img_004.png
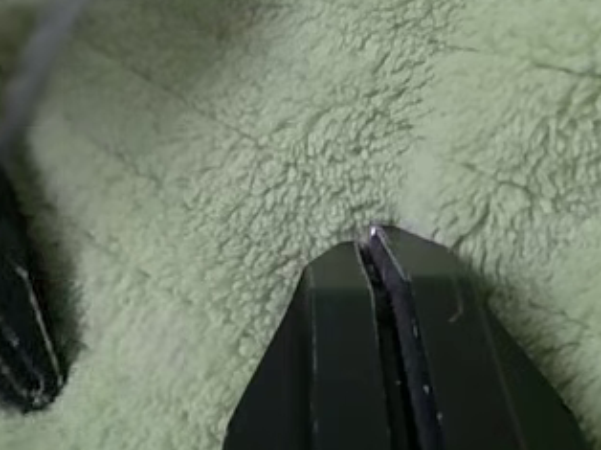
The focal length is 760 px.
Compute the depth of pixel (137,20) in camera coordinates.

Approximately 129mm.

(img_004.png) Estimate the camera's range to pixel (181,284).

Somewhere near 104mm.

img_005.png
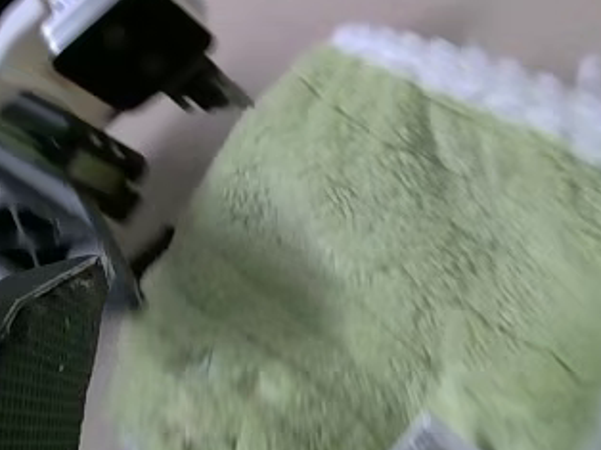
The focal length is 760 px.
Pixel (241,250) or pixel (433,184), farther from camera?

I'd go with pixel (241,250).

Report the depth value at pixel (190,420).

Roughly 174mm from the viewpoint.

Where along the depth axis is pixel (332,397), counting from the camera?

I'd say 160mm.

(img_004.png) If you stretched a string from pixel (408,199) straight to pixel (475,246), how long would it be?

roughly 11mm

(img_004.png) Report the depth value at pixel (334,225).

About 100mm.

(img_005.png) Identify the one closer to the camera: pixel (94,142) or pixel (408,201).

Pixel (408,201) is in front.

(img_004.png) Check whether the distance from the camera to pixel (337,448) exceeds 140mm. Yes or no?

No.

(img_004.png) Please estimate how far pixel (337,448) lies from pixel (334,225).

Approximately 43mm.

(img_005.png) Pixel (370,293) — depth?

Close to 171mm.

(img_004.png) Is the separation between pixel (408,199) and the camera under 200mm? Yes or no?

Yes.

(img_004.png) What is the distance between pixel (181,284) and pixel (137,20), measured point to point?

Somewhere around 51mm.

